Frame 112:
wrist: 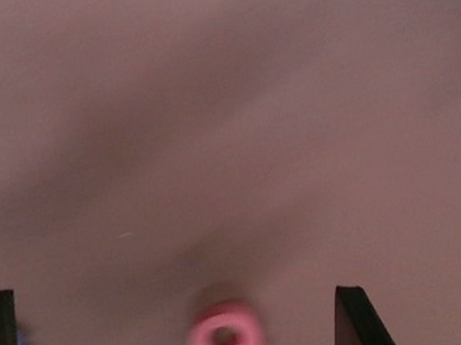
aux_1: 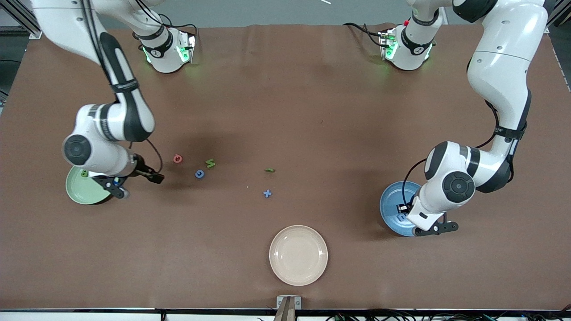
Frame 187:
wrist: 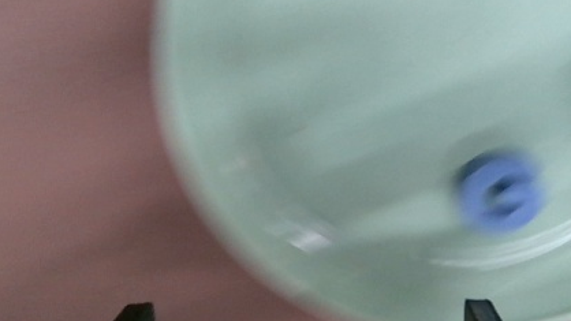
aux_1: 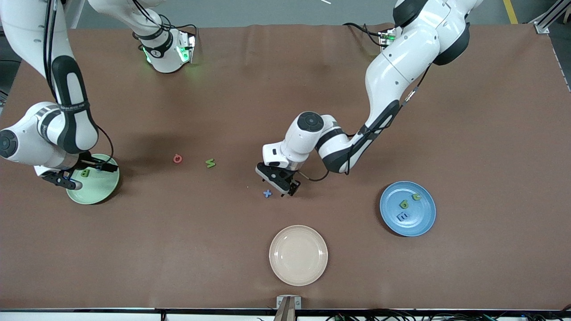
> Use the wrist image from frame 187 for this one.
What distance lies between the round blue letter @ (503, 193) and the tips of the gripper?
The round blue letter @ (503, 193) is 8.2 cm away.
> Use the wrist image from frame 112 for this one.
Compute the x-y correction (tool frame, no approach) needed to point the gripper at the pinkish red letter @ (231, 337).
2.2 cm to the right and 6.8 cm down to line up with the pinkish red letter @ (231, 337).
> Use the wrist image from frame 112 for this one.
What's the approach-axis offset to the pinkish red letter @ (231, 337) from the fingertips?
9.4 cm along the approach axis.
